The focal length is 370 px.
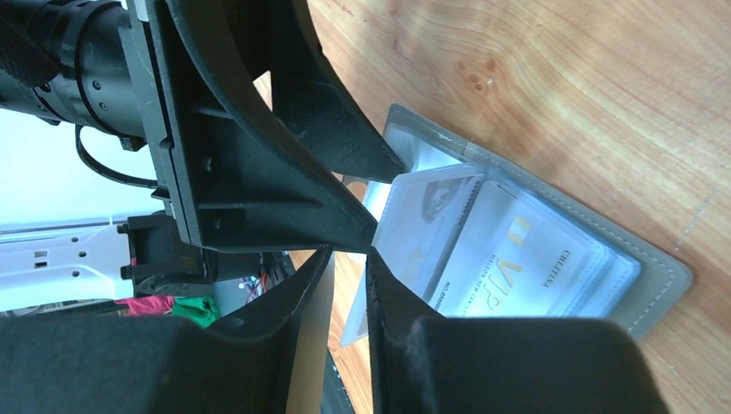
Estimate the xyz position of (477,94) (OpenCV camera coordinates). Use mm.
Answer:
(57, -55, 183)

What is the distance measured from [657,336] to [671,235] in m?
0.036

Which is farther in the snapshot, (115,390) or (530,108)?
(530,108)

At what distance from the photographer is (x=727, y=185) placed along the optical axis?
109 millimetres

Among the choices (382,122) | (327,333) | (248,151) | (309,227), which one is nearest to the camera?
(327,333)

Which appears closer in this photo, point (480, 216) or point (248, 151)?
point (248, 151)

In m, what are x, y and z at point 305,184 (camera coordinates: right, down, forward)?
(-0.022, -0.008, 0.147)

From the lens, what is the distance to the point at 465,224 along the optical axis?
181mm

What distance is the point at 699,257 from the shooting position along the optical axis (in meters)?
0.115

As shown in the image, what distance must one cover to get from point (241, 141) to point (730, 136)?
15.7cm

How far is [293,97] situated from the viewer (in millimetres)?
194

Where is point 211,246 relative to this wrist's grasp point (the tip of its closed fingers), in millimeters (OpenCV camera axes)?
(-58, -2, 8)

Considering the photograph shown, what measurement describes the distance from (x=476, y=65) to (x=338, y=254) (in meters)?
0.191

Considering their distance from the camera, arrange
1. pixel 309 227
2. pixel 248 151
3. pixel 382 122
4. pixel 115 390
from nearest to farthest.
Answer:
pixel 115 390 < pixel 248 151 < pixel 309 227 < pixel 382 122

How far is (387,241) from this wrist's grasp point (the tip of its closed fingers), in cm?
2.1

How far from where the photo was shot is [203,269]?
1.288 ft

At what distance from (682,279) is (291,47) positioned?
0.181 metres

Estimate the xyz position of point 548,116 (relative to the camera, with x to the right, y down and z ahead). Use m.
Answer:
(0.078, -0.037, 0.153)

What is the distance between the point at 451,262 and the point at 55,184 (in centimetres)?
69.0

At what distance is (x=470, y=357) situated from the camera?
3.1 centimetres

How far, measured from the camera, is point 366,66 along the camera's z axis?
0.261 m

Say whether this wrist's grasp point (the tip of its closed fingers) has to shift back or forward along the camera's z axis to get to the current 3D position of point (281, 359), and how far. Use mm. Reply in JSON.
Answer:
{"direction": "back", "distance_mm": 92}

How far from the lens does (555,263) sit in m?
0.143

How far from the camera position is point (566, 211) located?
146mm

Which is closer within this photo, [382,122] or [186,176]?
[186,176]

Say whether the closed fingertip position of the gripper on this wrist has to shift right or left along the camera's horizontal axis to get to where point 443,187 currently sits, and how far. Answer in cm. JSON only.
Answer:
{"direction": "right", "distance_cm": 4.2}

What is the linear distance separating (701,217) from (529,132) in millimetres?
67
